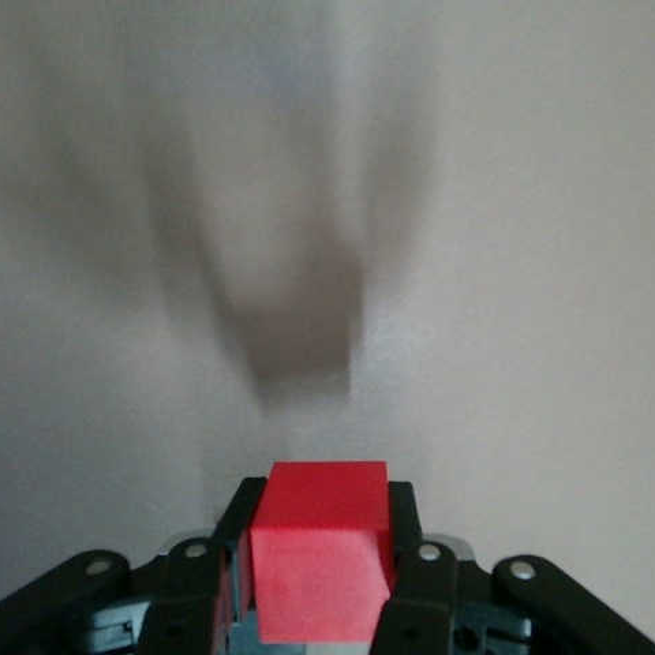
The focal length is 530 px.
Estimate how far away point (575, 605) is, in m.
0.098
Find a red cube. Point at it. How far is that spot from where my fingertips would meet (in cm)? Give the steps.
Where the fingertips would meet: at (327, 533), depth ≈ 16.4 cm
Red cube: at (321, 524), depth ≈ 12.8 cm
Ahead = object depth - fingertip depth = 12.8 - 16.4 = -3.6 cm
Right of the fingertips ≈ 0.1 cm
Down from the fingertips ≈ -1.6 cm
Straight-line distance = √(ahead² + right² + down²) = √((-3.6)² + 0.1² + (-1.6)²) = 3.9 cm
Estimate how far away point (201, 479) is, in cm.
22.2
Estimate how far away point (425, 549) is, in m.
0.118
